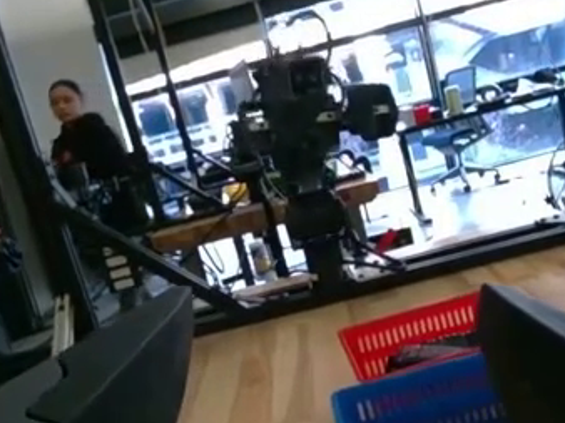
Am I, at my fingertips, closer than 58 cm to the blue basket seen at column 420, row 417? yes
Please give the horizontal and the vertical move that line up the jaws with the red basket seen at column 371, row 341. right: 6.0 cm / down: 23.2 cm
how far ahead along the gripper direction is the red basket seen at column 371, row 341 35.2 cm
